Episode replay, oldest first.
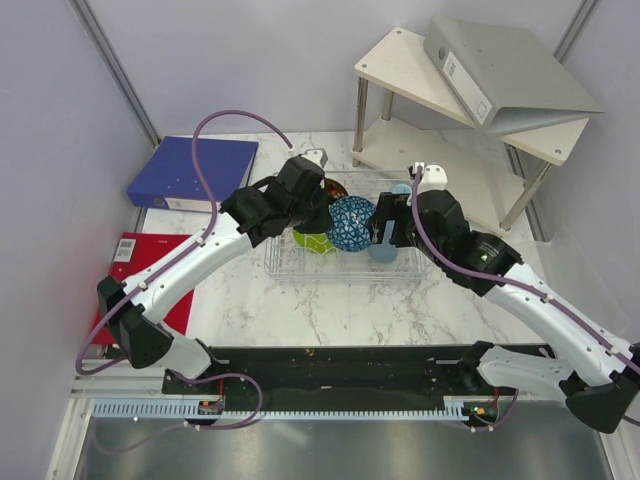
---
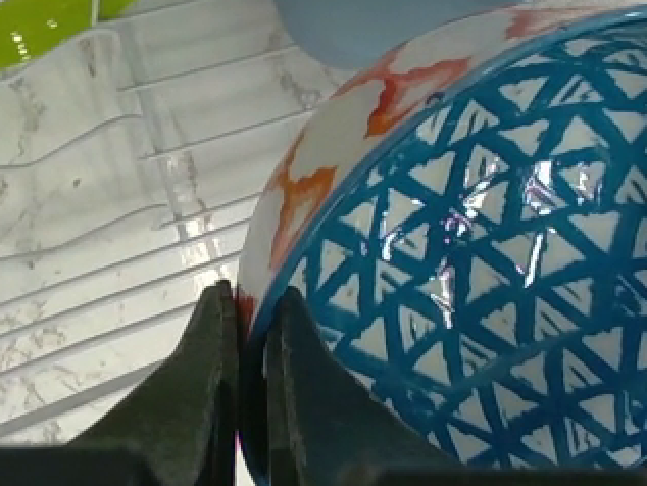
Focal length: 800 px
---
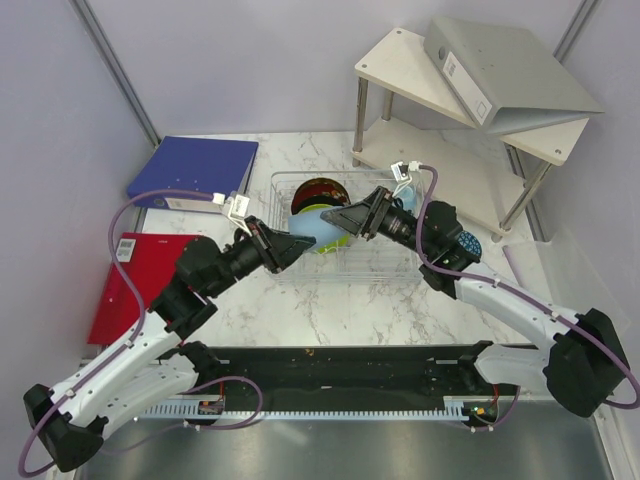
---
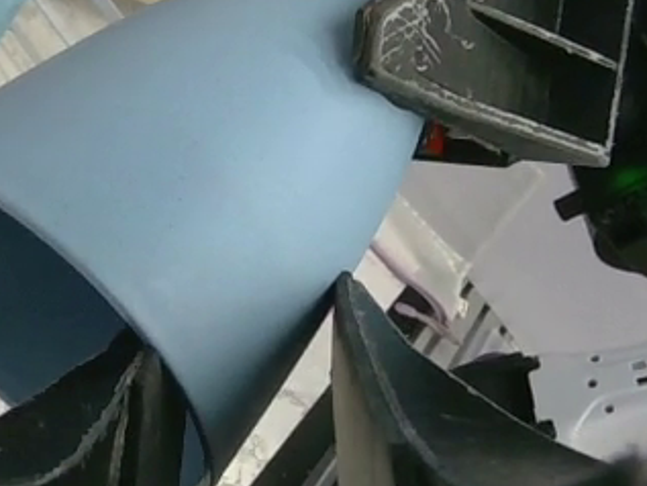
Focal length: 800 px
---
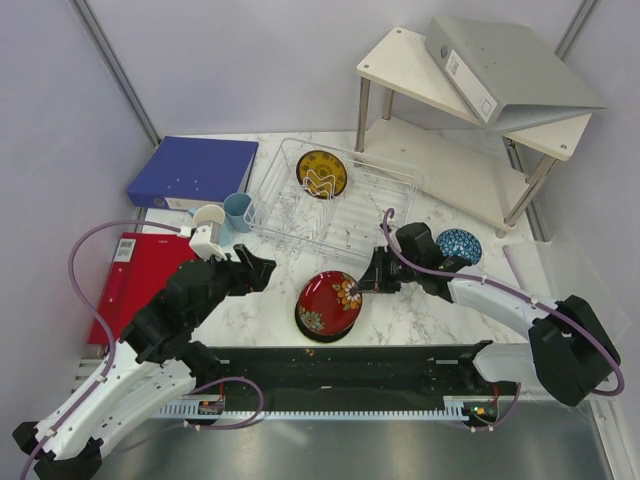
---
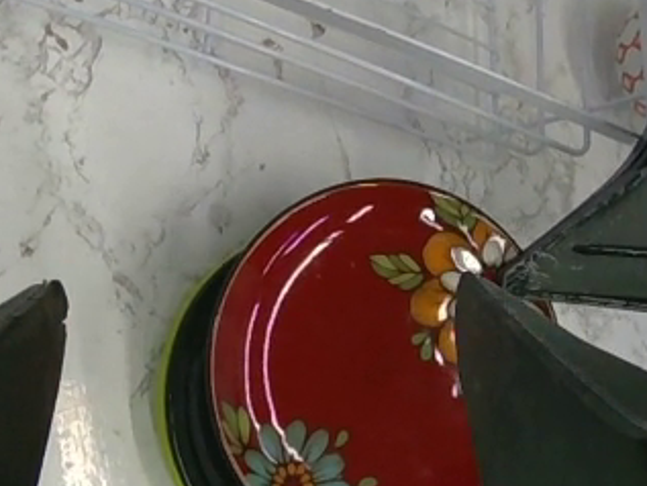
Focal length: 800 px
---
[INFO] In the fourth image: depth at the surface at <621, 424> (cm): 49.4
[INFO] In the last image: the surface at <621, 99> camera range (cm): 56.5
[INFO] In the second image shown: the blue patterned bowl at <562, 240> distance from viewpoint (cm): 19.3
